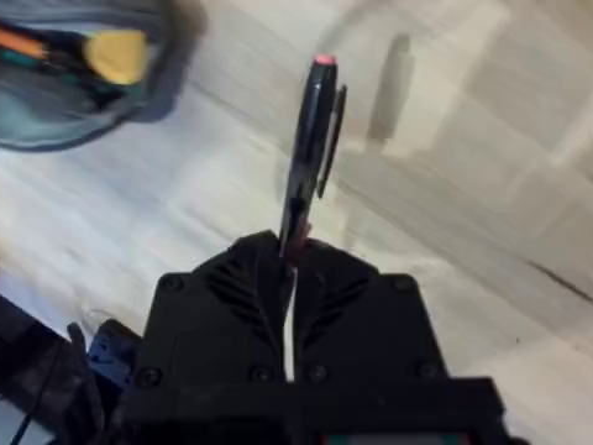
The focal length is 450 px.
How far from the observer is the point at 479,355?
13.10 inches

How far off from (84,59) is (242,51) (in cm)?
9.5

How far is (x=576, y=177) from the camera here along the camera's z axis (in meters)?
0.258

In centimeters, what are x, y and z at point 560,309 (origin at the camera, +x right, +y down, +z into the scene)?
(17.1, 5.7, 29.9)

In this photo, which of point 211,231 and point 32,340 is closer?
point 211,231

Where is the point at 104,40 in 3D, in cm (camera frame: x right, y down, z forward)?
(-11.2, -10.6, 25.9)

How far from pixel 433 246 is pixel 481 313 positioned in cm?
6.1

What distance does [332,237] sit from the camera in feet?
1.047

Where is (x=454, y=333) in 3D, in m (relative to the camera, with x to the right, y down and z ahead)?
(0.113, 0.080, 0.329)

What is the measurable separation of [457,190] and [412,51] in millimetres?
88

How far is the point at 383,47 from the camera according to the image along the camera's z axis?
9.91 inches

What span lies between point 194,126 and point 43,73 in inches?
3.88

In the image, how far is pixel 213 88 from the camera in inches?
11.41

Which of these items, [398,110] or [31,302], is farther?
[31,302]

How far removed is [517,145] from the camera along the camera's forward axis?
258mm

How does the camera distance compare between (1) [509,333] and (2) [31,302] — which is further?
(2) [31,302]

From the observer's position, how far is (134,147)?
329 millimetres

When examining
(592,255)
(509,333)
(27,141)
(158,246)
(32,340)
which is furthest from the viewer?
(32,340)

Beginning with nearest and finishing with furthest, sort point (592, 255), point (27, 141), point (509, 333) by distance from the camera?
point (27, 141)
point (592, 255)
point (509, 333)

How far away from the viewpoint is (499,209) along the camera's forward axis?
27.8 cm

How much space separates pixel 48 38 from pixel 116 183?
114mm

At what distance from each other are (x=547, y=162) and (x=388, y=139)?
3.52 inches

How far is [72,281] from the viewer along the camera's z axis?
1.364 ft
